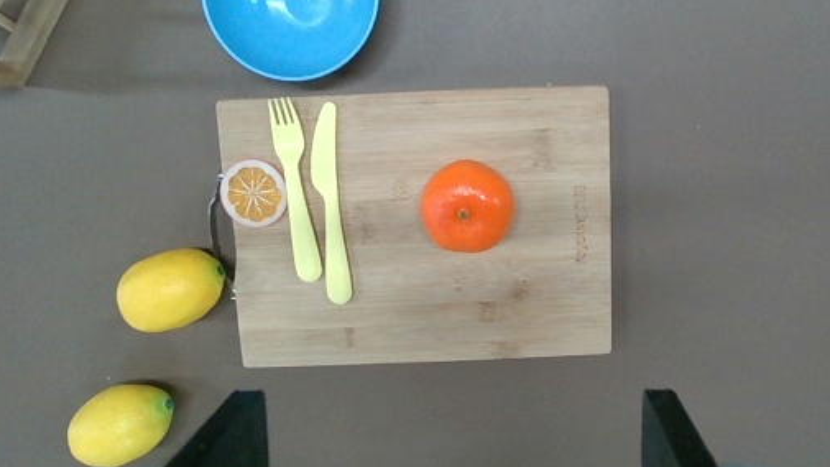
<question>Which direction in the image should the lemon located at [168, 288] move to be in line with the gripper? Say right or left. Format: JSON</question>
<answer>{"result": "right"}</answer>
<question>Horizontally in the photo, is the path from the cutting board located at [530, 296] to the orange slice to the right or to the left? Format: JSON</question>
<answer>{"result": "left"}</answer>
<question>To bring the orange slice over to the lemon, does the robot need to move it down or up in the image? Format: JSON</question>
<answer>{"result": "down"}</answer>
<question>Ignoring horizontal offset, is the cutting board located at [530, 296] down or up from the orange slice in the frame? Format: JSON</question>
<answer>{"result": "down"}</answer>
